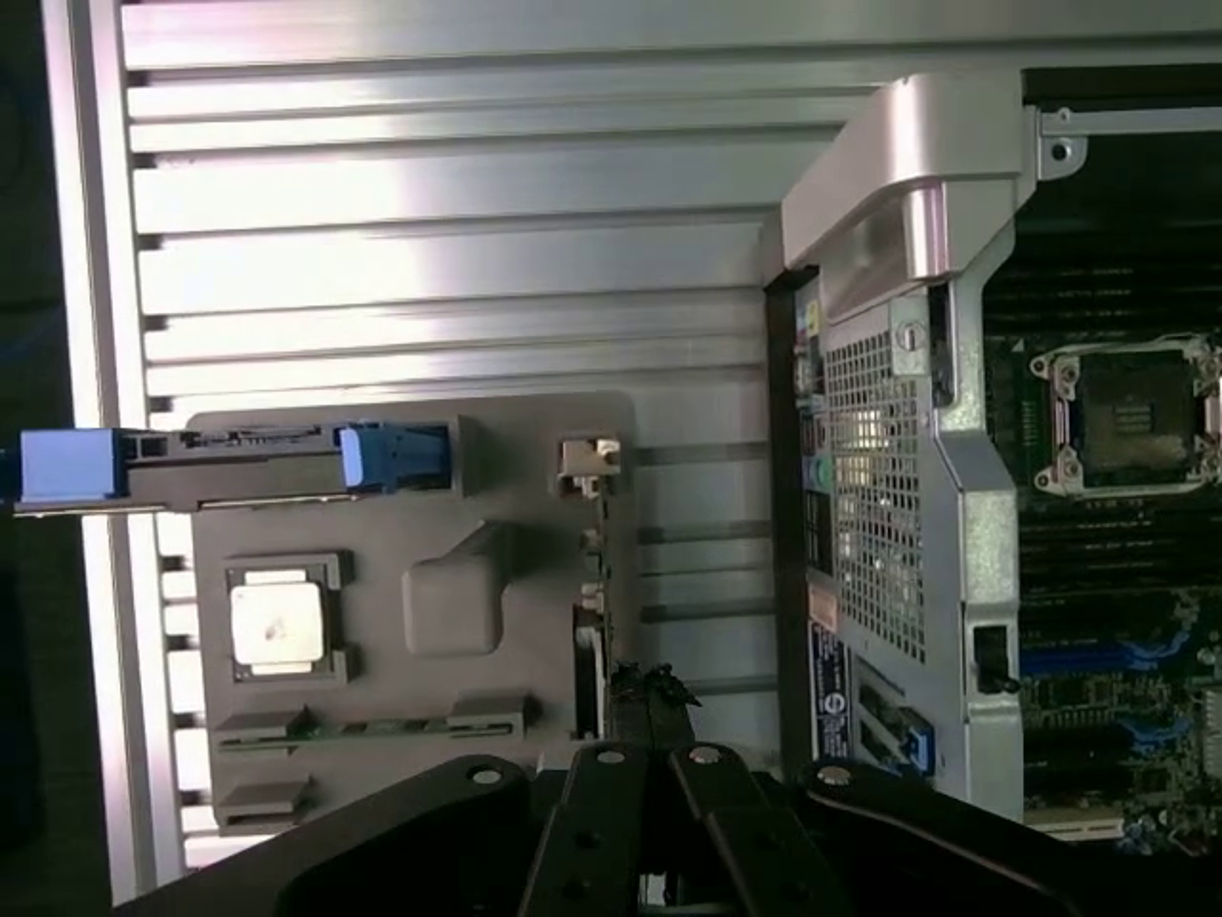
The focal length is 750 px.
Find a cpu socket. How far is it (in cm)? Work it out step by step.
Location: (1135, 405)
Edges: (1125, 344), (1130, 495)
Size in pixels = √((1130 - 1125)² + (495 - 344)²) = 151 px
True size ≈ 7.4 cm
Distance from the camera = focal length · true size / size in pixels = 750 · 7.4 / 151 = 36.8 cm
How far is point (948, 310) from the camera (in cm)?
22.9
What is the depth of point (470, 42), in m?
0.371
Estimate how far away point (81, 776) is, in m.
1.219
